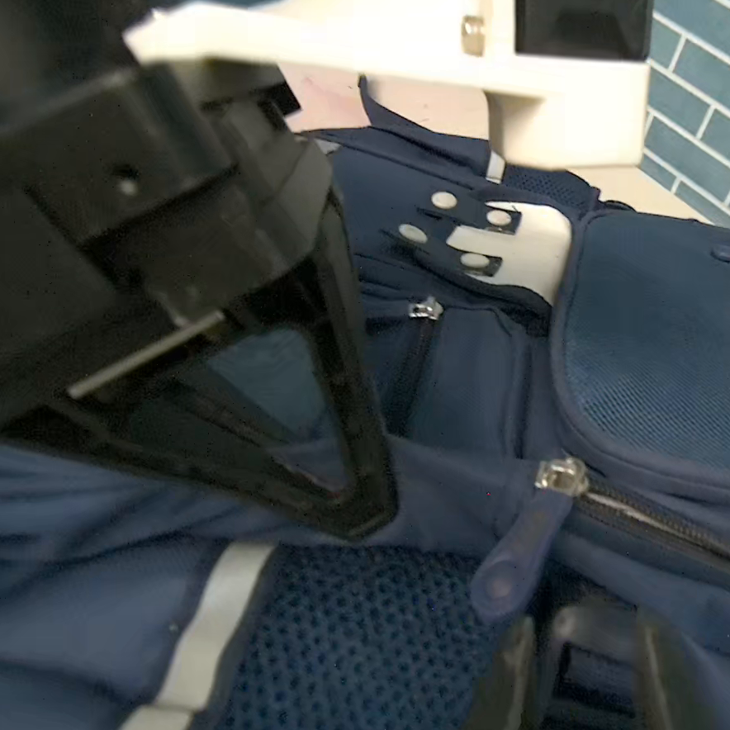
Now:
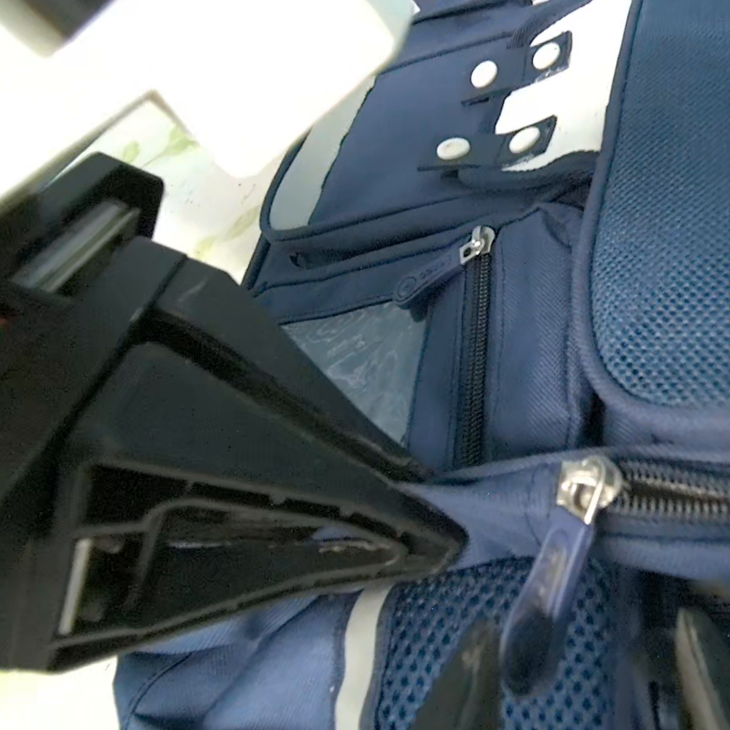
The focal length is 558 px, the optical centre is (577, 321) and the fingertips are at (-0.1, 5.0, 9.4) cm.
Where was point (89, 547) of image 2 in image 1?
[214, 321]
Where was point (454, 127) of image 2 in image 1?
[414, 220]
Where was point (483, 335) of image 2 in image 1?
[416, 373]
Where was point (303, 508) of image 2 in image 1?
[339, 401]
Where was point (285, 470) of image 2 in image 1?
[356, 360]
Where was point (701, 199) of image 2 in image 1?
[641, 347]
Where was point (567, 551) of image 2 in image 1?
[551, 516]
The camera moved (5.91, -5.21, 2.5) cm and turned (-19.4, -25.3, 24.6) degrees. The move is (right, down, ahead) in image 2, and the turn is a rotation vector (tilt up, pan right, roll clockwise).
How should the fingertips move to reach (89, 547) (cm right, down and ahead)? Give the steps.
In image 1: (214, 321)
Lens distortion: small
With the camera's turn undone = (214, 321) rotated by (19.4, 25.3, -24.6) degrees = (483, 229)
Parallax in x = 483 − 89 = 394 px
Pixels from centre = 483 − 577 = -94 px
Depth = (focal length × move right − pixels from centre × move ahead) / parallax = (558 × 5.91 − (-94) × 2.5) / 394 = (3297.78 − (-235)) / 394 = 3532.78 / 394 = 9.0 cm
Right of the camera ≈ -7.9 cm
Down from the camera ≈ 3.4 cm
From the fingertips = (right, down, depth) − fingertips = (-7.9, 3.4, 9.0) − (-0.1, 5.0, 9.4) = (-7.8, -1.6, -0.4) cm
Between the fingers? no
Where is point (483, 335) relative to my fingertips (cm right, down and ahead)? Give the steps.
In image 1: (416, 373)
Lens distortion: small
With the camera's turn undone = (416, 373) rotated by (19.4, 25.3, -24.6) degrees = (657, 194)
Parallax in x = 657 − 483 = 174 px
Pixels from centre = 657 − 577 = 80 px
Depth = (focal length × move right − pixels from centre × move ahead) / parallax = (558 × 5.91 − 80 × 2.5) / 174 = (3297.78 − 200) / 174 = 3097.78 / 174 = 17.8 cm
Right of the camera = (x − centre x) × depth / focal length = (483 − 577) × 17.8 / 558 = -3.0 cm
Down from the camera = (y − centre y) × depth / focal length = (335 − 321) × 17.8 / 558 = 0.4 cm
From the fingertips = (right, down, depth) − fingertips = (-3.0, 0.4, 17.8) − (-0.1, 5.0, 9.4) = (-2.9, -4.6, 8.4) cm
Between the fingers? no
